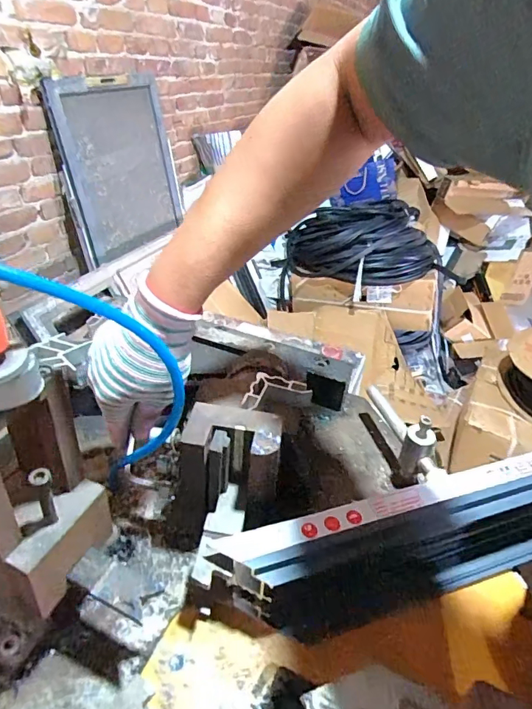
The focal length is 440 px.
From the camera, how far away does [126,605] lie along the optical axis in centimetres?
31.3

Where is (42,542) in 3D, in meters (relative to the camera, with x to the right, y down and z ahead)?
(-0.144, 0.120, 0.295)

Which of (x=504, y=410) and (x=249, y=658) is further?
(x=504, y=410)

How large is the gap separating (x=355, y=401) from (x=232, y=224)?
1.132ft

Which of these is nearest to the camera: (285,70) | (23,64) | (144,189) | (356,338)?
(23,64)

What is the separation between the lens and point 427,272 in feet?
5.922

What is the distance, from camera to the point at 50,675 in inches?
13.32

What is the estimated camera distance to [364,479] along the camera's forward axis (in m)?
0.504

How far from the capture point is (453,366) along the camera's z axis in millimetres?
2032

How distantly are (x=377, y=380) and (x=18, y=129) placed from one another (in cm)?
137.6

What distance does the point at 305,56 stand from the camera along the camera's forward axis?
213.8 centimetres

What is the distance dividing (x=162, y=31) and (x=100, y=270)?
0.900 m

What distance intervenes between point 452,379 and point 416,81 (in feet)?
6.354

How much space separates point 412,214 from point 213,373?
5.174 ft

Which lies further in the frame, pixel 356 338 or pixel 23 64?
pixel 356 338

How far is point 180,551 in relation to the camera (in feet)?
1.381

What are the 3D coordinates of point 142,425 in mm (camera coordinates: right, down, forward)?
(-112, 62, 405)

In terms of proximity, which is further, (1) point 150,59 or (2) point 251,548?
(1) point 150,59

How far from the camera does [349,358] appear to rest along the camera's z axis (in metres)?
0.761

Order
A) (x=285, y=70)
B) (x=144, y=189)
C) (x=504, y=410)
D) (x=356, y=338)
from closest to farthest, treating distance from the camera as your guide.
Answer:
1. (x=504, y=410)
2. (x=144, y=189)
3. (x=356, y=338)
4. (x=285, y=70)

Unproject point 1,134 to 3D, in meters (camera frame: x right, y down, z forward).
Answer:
(-0.698, -0.584, 1.107)

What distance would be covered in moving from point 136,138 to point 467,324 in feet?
5.267

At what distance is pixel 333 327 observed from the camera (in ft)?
5.958
